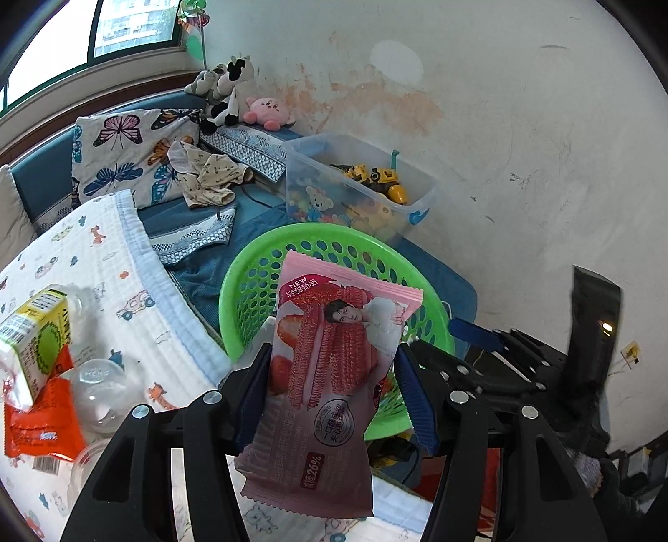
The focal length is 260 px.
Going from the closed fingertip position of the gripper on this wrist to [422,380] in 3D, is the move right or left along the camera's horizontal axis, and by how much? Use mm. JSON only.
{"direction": "right", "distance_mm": 33}

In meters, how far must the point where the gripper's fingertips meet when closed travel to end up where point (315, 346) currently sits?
0.029

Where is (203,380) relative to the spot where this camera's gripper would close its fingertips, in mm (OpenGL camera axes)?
(-113, -50, -62)

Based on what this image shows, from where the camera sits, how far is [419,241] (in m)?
0.916

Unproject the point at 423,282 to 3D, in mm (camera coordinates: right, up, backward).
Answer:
(125, 2, -341)

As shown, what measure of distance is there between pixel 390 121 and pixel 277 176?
1.434 ft

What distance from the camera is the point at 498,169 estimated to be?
1.994 ft

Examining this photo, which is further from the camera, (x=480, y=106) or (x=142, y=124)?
(x=142, y=124)

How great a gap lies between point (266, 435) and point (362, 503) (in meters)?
0.054

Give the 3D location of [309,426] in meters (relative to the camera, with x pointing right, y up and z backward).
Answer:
(-0.009, -0.057, -0.091)

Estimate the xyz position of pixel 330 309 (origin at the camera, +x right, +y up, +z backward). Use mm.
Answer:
(-1, -11, -112)

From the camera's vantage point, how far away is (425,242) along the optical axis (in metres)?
0.900

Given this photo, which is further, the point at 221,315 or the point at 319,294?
the point at 221,315

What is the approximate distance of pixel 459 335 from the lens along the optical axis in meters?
0.224

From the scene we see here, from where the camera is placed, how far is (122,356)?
179 mm

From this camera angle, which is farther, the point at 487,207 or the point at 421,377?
the point at 487,207

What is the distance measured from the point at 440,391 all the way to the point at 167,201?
3.300ft

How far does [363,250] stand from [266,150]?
2.315 ft

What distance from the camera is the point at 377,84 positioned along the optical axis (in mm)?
669

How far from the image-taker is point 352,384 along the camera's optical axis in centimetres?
9.9

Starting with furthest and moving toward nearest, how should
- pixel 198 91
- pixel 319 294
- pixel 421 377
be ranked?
pixel 198 91, pixel 319 294, pixel 421 377

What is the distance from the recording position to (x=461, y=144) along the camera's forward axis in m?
0.638

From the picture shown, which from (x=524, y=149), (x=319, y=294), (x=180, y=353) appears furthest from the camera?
(x=524, y=149)

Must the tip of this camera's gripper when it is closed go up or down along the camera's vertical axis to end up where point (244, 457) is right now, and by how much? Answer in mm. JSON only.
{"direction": "down", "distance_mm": 38}

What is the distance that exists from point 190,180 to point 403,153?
76.5 centimetres

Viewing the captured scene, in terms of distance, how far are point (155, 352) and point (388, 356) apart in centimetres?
21.4

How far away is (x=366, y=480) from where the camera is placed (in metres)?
0.086
